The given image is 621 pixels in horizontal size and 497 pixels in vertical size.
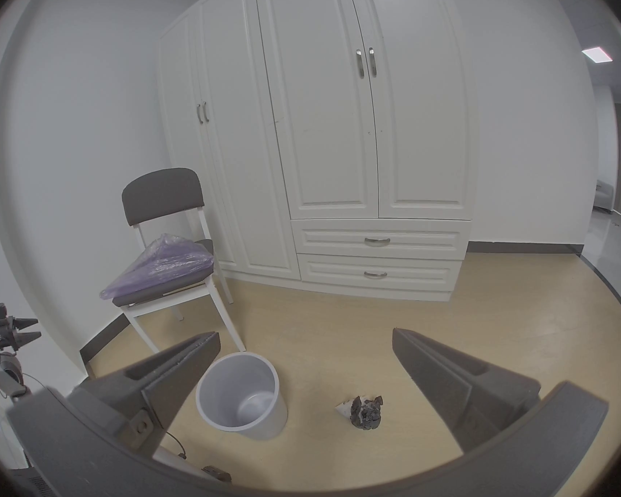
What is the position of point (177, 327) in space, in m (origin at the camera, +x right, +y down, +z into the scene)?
(-0.750, 0.456, 0.880)

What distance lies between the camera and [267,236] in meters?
0.978

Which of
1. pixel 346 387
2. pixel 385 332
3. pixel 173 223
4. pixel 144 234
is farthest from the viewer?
pixel 173 223

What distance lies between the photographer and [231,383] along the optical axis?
50.1 centimetres

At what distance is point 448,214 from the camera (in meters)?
0.641

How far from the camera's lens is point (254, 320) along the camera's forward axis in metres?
0.923

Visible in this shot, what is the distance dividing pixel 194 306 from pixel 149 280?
66.1 centimetres

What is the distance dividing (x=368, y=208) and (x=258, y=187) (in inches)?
20.34

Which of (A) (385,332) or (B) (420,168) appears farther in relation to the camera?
(A) (385,332)

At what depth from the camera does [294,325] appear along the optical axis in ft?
2.845

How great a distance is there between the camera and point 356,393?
551 mm

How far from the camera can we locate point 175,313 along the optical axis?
0.903 m

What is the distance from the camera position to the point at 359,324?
83.2 cm

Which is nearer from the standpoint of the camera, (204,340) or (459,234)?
(204,340)

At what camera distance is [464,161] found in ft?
1.756

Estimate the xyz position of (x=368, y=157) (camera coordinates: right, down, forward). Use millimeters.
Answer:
(223, -340, 650)

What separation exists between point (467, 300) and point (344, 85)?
1.143 meters

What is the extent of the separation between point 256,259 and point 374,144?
2.825 feet

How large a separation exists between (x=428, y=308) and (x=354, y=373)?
49.8 centimetres

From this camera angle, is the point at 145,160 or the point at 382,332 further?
the point at 145,160

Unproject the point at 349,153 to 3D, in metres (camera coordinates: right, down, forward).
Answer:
(0.154, -0.360, 0.666)

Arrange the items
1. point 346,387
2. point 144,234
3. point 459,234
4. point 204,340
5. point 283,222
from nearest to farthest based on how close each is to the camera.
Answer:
1. point 204,340
2. point 346,387
3. point 459,234
4. point 283,222
5. point 144,234

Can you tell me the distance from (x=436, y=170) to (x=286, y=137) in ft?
1.985
